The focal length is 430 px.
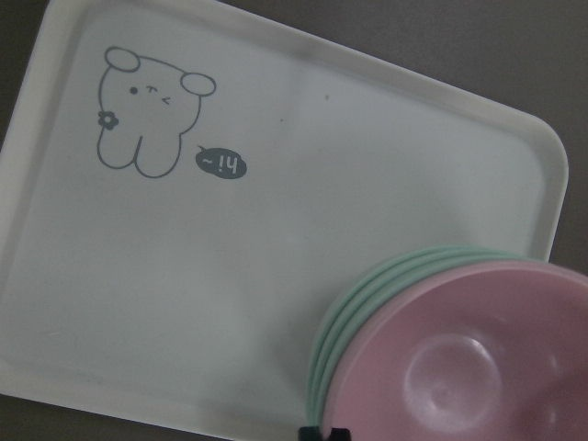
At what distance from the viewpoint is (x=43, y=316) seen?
0.22 metres

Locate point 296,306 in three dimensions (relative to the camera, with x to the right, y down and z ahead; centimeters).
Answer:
(0.1, 4.7, 24.2)

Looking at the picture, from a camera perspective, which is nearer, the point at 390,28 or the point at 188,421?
the point at 188,421

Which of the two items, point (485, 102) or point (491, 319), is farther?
point (485, 102)

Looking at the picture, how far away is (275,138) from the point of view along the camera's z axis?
23.9 cm

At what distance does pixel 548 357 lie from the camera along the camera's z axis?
200 millimetres

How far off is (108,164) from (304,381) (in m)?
0.16

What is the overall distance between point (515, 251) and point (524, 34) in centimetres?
13.6

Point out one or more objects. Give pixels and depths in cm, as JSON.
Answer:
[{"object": "bowl", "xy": [478, 368], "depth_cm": 21.6}]

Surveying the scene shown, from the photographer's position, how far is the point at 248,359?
237 millimetres

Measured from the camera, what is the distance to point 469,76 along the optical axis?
261 millimetres

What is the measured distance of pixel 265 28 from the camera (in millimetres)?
233

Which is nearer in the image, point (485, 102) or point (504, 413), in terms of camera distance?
point (504, 413)

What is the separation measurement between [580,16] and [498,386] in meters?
0.24

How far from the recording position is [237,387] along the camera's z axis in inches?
9.31

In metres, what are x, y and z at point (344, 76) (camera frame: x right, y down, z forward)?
(0.029, -0.084, 0.245)

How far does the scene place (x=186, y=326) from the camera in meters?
0.23

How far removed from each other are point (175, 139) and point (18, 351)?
13.5 cm
